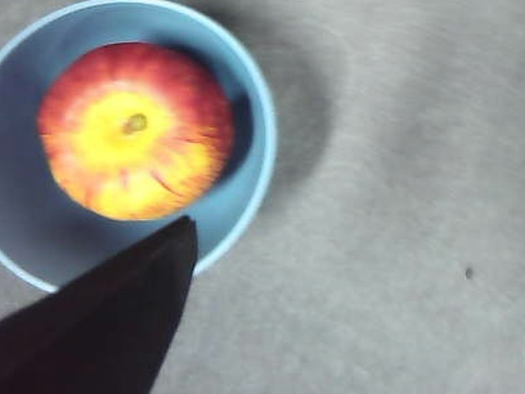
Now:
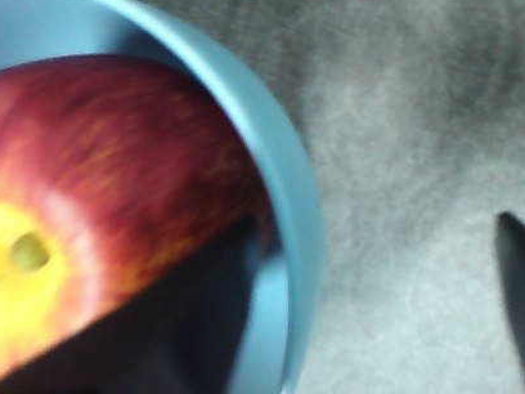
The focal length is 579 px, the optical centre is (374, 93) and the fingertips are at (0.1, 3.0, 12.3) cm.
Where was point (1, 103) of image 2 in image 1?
[137, 51]
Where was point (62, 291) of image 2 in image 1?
[161, 136]
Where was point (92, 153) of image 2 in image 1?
[180, 77]
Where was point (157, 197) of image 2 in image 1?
[206, 102]
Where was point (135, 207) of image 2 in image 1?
[199, 103]
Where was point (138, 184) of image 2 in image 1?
[200, 94]
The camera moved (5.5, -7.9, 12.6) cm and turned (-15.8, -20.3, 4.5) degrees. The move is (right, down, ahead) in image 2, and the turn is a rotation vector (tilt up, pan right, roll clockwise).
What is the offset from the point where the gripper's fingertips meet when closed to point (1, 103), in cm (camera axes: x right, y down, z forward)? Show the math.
In image 1: (137, 51)
Lens distortion: small
With the camera's turn undone = (137, 51) rotated by (15.8, 20.3, -4.5) degrees = (340, -98)
Disparity in x = 340 - 1 = 339 px
Pixels from centre = 340 - 374 = -34 px
Depth = (focal length × move right - pixels from centre × move ahead) / disparity = (579 × 5.5 - (-34) × 12.6) / 339 = (3184.5 - (-428.4)) / 339 = 3612.9 / 339 = 10.7 cm
Right of the camera = (x - centre x) × depth / focal length = (1 - 374) × 10.7 / 579 = -6.9 cm
Down from the camera = (y - centre y) × depth / focal length = (103 - 93) × 10.7 / 579 = 0.2 cm
Offset = (right, down, depth) - fingertips = (-6.9, 0.2, 10.7) - (0.1, 3.0, 12.3) = (-7.0, -2.8, -1.6) cm
Between the fingers? no
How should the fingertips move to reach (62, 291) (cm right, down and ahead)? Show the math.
In image 1: (161, 136)
Lens distortion: small
With the camera's turn undone = (161, 136) rotated by (15.8, 20.3, -4.5) degrees = (372, -17)
Disparity in x = 372 - 62 = 310 px
Pixels from centre = 372 - 374 = -2 px
Depth = (focal length × move right - pixels from centre × move ahead) / disparity = (579 × 5.5 - (-2) × 12.6) / 310 = (3184.5 - (-25.2)) / 310 = 3209.7 / 310 = 10.4 cm
Right of the camera = (x - centre x) × depth / focal length = (62 - 374) × 10.4 / 579 = -5.6 cm
Down from the camera = (y - centre y) × depth / focal length = (291 - 93) × 10.4 / 579 = 3.6 cm
Offset = (right, down, depth) - fingertips = (-5.6, 3.6, 10.4) - (0.1, 3.0, 12.3) = (-5.7, 0.6, -1.9) cm
Between the fingers? no
